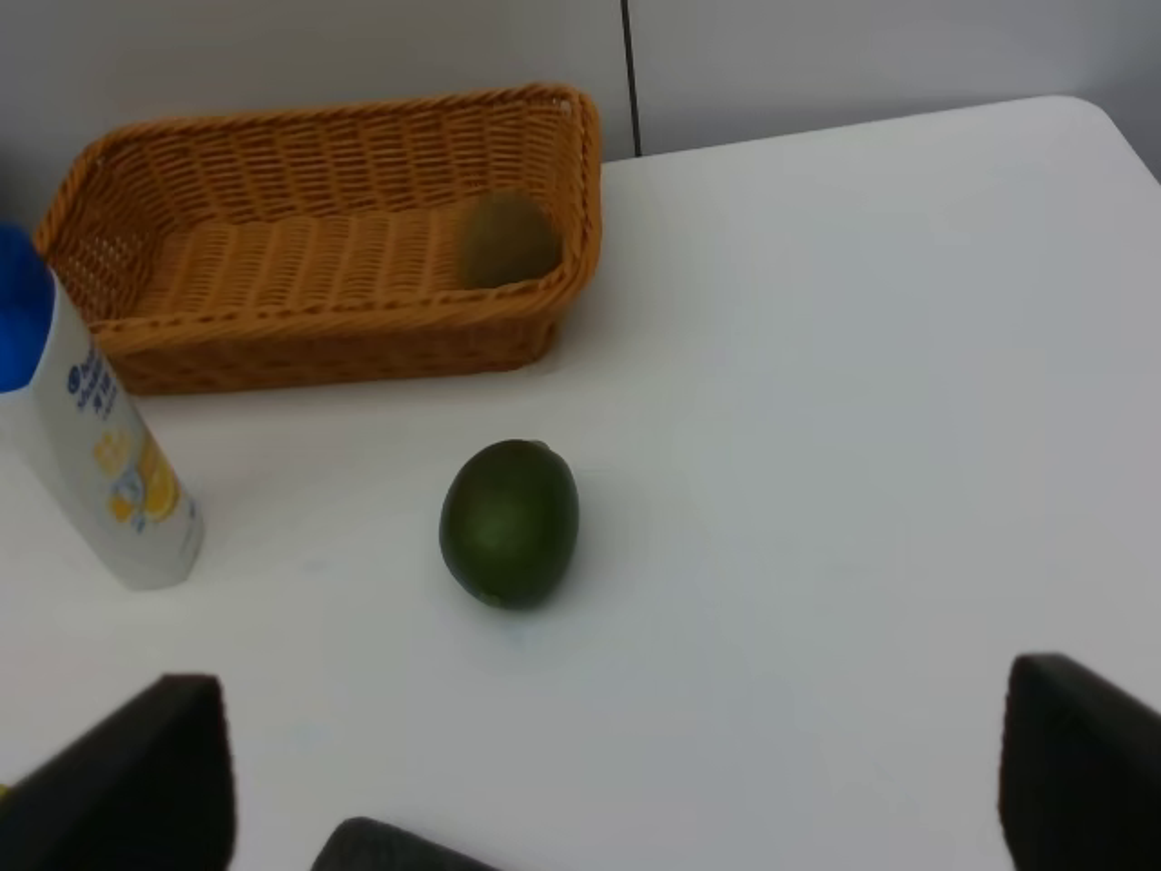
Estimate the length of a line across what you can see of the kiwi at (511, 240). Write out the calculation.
Real size ~ 4.9 cm
Edges: (459, 240), (559, 240)
Apparent size = 559 - 459 = 100 px
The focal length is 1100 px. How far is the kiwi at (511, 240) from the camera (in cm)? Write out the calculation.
Distance from the camera = focal length * real size / apparent size = 1100 * 4.9 / 100 = 53.9 cm
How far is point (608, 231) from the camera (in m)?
0.620
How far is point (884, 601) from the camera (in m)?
0.444
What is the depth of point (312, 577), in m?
0.484
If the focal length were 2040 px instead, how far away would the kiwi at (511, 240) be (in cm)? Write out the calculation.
Distance from the camera = focal length * real size / apparent size = 2040 * 4.9 / 100 = 100.0 cm
